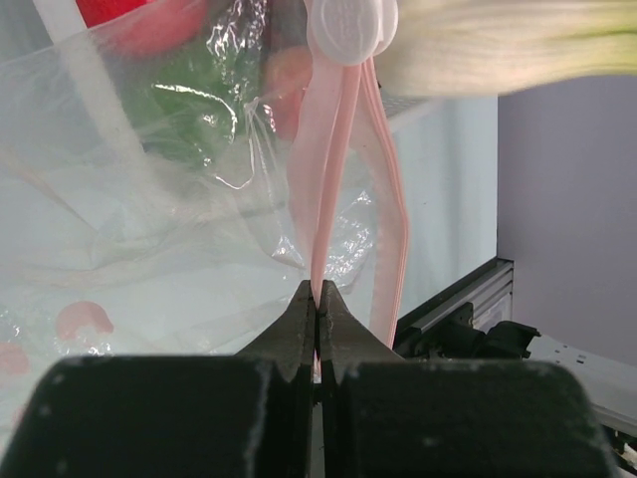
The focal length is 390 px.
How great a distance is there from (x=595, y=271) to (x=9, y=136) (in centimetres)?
92.2

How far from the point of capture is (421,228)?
602 millimetres

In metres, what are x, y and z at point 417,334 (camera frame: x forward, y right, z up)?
(0.618, 0.152, -0.159)

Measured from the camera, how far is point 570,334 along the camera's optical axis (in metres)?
0.828

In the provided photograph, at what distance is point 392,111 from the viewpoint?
37.0cm

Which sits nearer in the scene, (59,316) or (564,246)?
(59,316)

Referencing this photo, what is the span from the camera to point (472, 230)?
0.724 metres

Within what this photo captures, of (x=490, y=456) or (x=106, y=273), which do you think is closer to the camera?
(x=490, y=456)

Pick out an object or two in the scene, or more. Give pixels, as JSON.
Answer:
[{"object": "thin pink-red zipper strip", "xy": [321, 190]}, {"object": "pale plastic slider", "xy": [350, 28]}]

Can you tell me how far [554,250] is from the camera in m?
0.808

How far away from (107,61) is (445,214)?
20.94 inches

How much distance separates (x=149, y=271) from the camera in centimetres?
32.3

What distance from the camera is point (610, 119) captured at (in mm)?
689

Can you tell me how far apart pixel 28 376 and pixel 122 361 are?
330 millimetres

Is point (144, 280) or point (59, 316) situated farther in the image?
point (144, 280)

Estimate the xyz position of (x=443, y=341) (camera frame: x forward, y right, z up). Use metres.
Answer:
(0.651, 0.205, -0.180)

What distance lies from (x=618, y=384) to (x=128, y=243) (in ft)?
1.910

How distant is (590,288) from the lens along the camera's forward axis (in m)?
0.779
